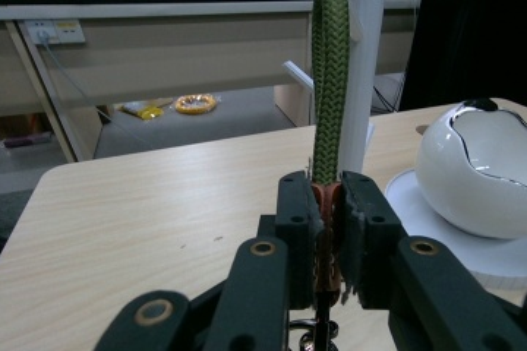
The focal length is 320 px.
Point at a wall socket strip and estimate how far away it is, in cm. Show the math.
Pixel: (62, 32)
Endpoints: (54, 19), (55, 43)
Span in the image = √((55 − 54)² + (43 − 19)²) = 24 px
Physical span ≈ 8.6 cm
Depth = focal length × physical span / span in the image = 320 × 8.6 / 24 = 114.7 cm
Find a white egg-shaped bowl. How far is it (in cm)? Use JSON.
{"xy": [499, 182], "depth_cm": 23.2}
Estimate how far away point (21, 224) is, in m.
0.305
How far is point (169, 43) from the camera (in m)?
1.336
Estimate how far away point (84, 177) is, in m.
0.377
